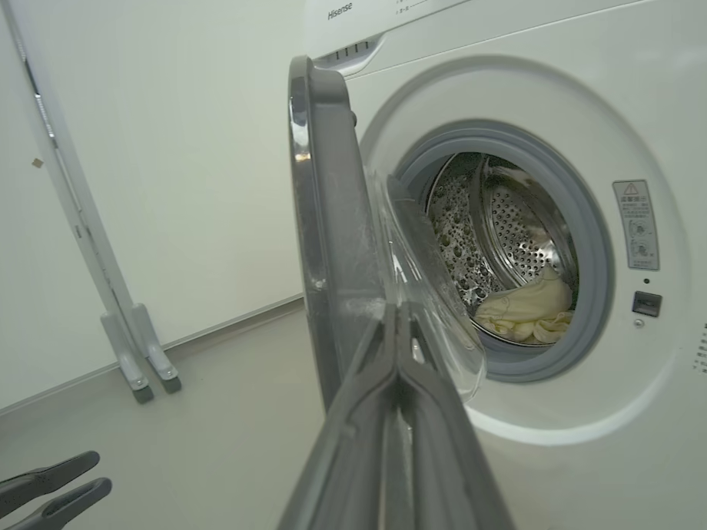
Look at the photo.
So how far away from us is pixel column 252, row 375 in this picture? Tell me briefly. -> 1162mm.
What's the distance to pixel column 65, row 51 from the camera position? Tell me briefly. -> Looks like 982mm.
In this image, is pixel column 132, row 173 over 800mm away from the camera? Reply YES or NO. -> YES.
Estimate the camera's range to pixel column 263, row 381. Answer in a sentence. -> It's 1125mm away.
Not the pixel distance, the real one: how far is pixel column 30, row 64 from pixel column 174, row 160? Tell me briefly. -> Around 362mm.
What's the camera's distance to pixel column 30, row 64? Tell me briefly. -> Roughly 959mm.
